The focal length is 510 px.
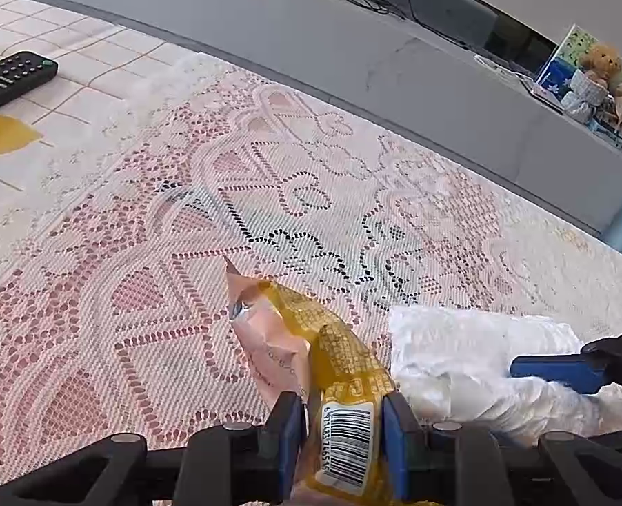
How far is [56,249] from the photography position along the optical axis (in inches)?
9.37

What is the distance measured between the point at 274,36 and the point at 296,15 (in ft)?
0.333

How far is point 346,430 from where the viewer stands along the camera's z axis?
0.440ft

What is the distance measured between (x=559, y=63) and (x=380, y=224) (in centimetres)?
165.2

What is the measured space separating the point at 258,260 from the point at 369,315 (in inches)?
2.74

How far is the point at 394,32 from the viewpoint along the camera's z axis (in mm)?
1480

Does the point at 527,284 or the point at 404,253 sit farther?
the point at 527,284

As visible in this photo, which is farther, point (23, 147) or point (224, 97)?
point (224, 97)

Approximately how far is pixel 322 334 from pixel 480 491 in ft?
0.291

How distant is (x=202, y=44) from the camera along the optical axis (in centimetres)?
158.8

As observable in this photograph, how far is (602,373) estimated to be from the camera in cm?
18.8

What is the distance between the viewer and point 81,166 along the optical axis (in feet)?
0.957

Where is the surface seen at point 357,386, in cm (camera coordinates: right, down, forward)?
(1.4, 3.9, 14.8)

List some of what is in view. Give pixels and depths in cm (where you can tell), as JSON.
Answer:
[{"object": "lace tablecloth", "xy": [83, 264]}, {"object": "yellow snack bag", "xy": [327, 374], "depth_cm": 15.1}]

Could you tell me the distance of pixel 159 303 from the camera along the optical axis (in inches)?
9.38

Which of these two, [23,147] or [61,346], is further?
[23,147]

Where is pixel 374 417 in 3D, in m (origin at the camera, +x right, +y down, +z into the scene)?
(0.017, 0.045, 0.136)

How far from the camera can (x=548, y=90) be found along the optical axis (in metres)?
1.665
